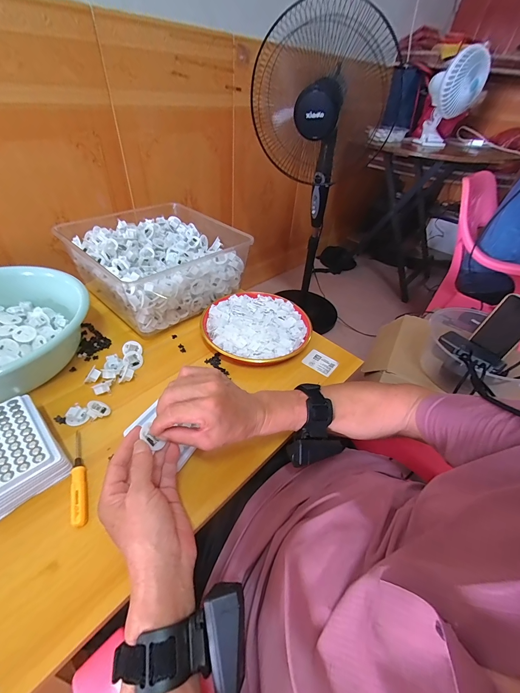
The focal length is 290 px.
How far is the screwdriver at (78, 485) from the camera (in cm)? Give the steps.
Opposite edges: (79, 432), (78, 527)
Physical span across the line of sight: about 12.4 cm
Apparent span = sqrt((79 - 78)^2 + (527 - 432)^2) = 95 px
Distance = focal length * physical span / apparent span = 290 * 12.4 / 95 = 37.9 cm
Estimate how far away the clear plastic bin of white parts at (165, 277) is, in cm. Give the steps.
Opposite edges: (79, 274), (253, 240)
Physical span across the line of sight: about 41.4 cm
Apparent span = sqrt((253 - 79)^2 + (274 - 240)^2) = 177 px
Distance = focal length * physical span / apparent span = 290 * 41.4 / 177 = 67.8 cm
